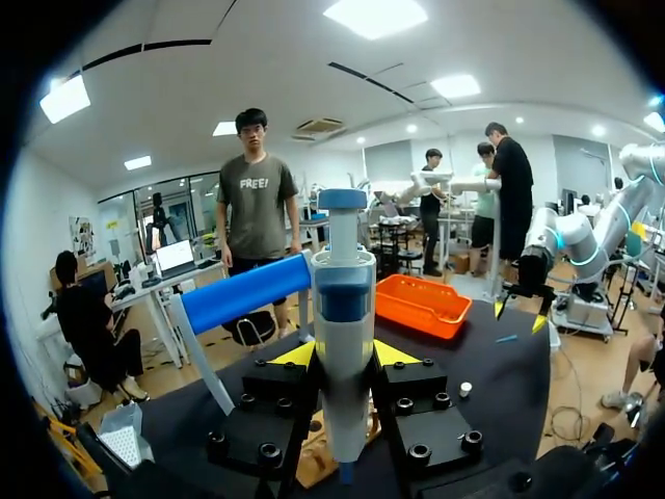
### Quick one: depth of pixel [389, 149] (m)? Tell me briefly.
About 5.53 m.

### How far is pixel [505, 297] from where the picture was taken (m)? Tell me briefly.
Around 0.37 m.

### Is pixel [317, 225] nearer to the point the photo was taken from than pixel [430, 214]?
no

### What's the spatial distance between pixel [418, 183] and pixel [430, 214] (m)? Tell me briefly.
About 1.26 m apart.

